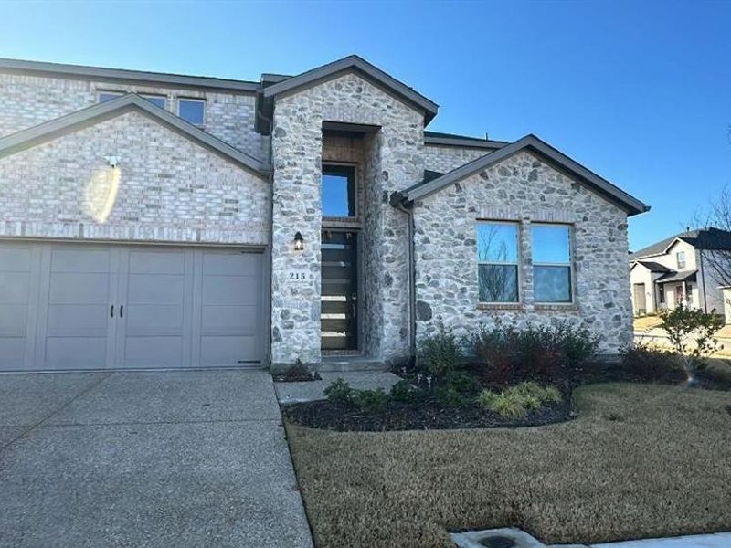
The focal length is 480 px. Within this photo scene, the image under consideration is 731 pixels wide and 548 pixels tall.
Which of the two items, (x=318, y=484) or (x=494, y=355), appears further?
(x=494, y=355)

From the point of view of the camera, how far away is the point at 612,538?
10.5ft

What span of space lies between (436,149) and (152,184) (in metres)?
7.69

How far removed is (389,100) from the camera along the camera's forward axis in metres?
10.4

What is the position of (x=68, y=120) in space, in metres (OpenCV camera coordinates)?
(-5.43, -2.82, 8.75)

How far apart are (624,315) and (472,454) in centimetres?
753

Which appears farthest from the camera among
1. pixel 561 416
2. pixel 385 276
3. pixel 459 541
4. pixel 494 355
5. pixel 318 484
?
pixel 385 276

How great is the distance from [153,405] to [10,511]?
3.00 meters

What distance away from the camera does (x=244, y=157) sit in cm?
946

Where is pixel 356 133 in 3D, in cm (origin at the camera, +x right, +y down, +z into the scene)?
(-20, -327, 1116)

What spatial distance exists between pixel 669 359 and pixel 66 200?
39.3 ft

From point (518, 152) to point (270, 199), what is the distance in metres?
5.45

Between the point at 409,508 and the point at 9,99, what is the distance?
45.7 ft

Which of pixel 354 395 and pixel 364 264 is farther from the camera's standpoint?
pixel 364 264

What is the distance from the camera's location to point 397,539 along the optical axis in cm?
304

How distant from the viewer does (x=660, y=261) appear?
40852mm

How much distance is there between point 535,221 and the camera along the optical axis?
10.5 meters

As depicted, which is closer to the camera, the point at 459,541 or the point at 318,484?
the point at 459,541

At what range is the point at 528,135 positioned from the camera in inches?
410

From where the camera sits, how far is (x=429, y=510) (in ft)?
11.3

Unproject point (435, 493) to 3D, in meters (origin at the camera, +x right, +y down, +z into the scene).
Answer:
(0.54, 1.70, 3.72)

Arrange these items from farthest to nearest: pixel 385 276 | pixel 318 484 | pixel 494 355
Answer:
pixel 385 276, pixel 494 355, pixel 318 484

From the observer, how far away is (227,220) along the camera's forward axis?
369 inches
